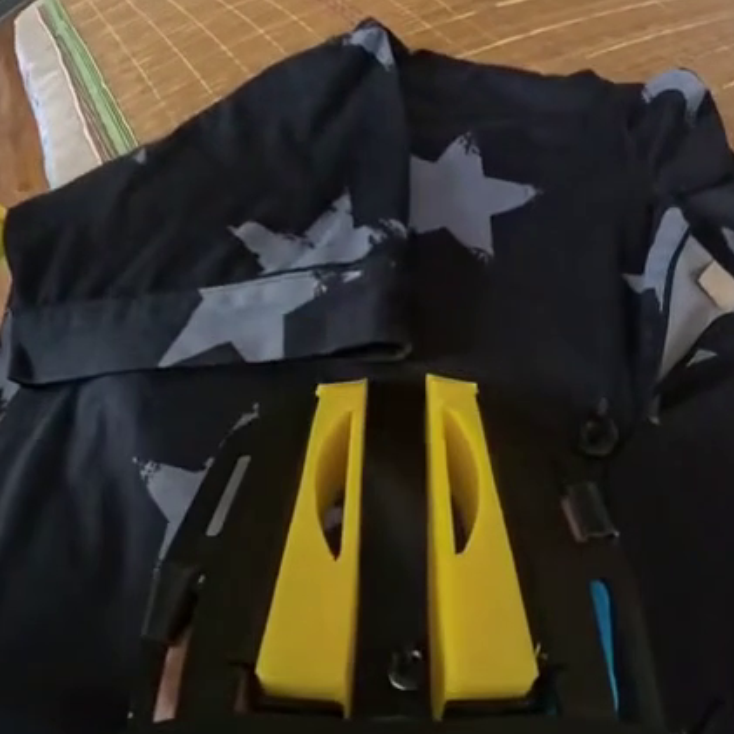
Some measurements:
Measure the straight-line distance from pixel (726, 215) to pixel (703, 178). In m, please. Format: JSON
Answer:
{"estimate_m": 0.028}
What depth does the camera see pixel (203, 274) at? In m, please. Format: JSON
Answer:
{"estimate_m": 0.208}
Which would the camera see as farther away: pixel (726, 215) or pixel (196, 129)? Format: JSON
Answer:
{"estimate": "pixel (196, 129)"}
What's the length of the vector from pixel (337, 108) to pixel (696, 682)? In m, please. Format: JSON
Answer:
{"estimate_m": 0.315}
